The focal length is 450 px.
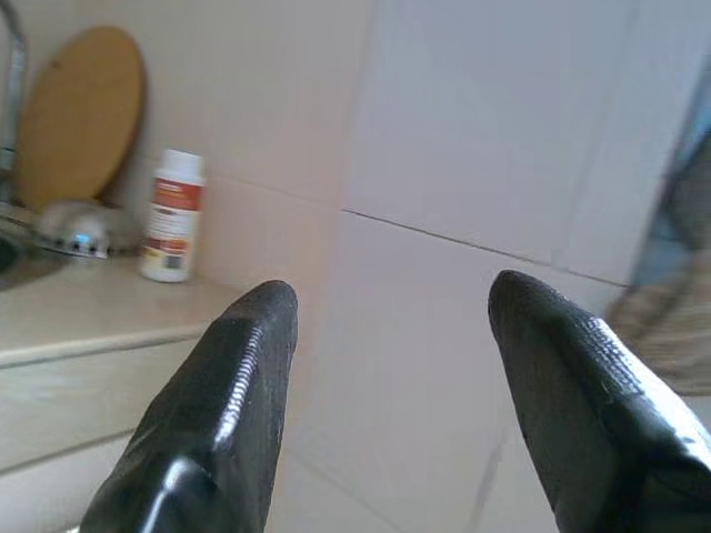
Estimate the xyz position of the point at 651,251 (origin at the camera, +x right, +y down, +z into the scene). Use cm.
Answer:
(17.7, -0.6, 26.6)

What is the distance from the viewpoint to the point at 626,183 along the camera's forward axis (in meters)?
0.28

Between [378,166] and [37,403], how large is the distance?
31.4 centimetres

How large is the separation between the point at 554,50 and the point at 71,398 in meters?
0.42

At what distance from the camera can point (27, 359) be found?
0.28 meters

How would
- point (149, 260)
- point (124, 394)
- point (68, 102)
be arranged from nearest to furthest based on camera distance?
point (124, 394), point (149, 260), point (68, 102)

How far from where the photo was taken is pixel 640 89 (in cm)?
27.7

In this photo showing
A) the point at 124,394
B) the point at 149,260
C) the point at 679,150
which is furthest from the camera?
the point at 149,260

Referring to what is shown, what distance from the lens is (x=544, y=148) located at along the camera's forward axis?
312mm

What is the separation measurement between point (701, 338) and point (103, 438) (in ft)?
1.29

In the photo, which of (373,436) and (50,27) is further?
(50,27)

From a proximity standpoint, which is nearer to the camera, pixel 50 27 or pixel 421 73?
pixel 421 73

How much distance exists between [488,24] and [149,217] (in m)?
0.38

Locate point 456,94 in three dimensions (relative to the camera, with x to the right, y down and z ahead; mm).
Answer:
(80, -134, 359)

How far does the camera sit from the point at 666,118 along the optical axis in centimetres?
26.8

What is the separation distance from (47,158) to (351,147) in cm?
61.3

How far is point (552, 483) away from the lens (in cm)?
7.1

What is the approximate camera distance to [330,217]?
43.7 cm

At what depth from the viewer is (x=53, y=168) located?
0.74 meters

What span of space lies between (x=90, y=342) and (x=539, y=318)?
326 mm

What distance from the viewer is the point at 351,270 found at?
41.6cm

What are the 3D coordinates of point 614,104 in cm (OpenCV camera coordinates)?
(16.6, -10.0, 28.5)

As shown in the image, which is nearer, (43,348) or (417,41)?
(43,348)
